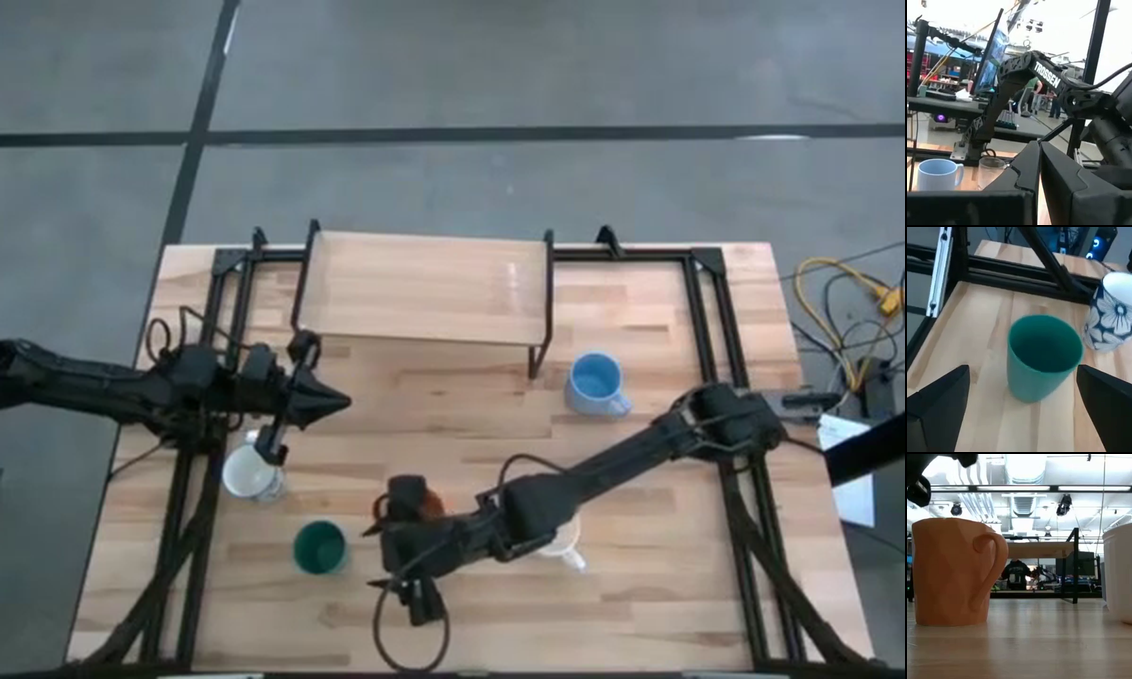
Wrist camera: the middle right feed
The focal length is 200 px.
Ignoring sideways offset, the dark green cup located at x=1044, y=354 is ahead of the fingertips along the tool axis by 13.9 centimeters.
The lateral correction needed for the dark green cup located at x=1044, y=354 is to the right.
